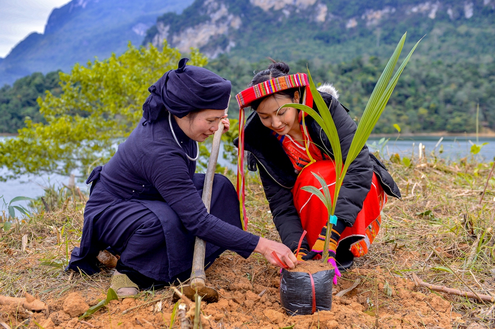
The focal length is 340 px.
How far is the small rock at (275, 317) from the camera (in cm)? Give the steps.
Endpoints: (263, 311), (283, 320)
True span ≈ 8.9 cm
Apparent span = √((283 − 263)² + (320 − 311)²) = 22 px
Distance from the camera = focal length × true span ÷ apparent span = 340 × 8.9 ÷ 22 = 137.5 cm
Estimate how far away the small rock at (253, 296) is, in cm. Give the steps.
Endpoints: (245, 293), (258, 301)
True span ≈ 6.9 cm
Apparent span = √((258 − 245)² + (301 − 293)²) = 15 px
Distance from the camera = focal length × true span ÷ apparent span = 340 × 6.9 ÷ 15 = 156.4 cm
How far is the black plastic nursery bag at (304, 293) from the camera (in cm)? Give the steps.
Endpoints: (279, 291), (331, 291)
True span ≈ 20.9 cm
Apparent span = 331 − 279 = 52 px
Distance from the camera = focal length × true span ÷ apparent span = 340 × 20.9 ÷ 52 = 136.7 cm
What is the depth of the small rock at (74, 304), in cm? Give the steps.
Endpoints: (66, 298), (84, 312)
True span ≈ 9.8 cm
Apparent span = √((84 − 66)² + (312 − 298)²) = 23 px
Distance from the camera = focal length × true span ÷ apparent span = 340 × 9.8 ÷ 23 = 144.9 cm
